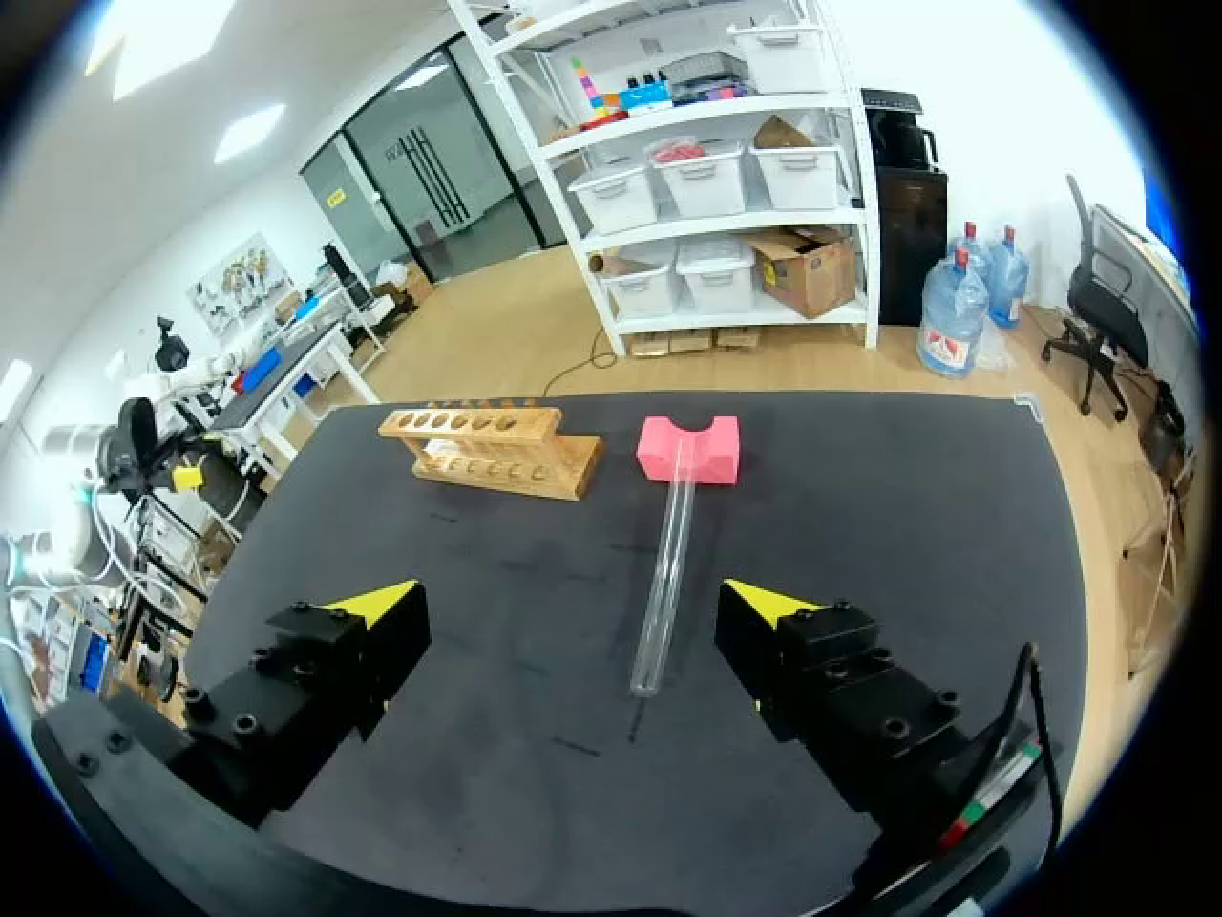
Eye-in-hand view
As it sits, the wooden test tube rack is 3 inches tall.
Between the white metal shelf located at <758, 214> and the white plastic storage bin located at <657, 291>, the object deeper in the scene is the white plastic storage bin.
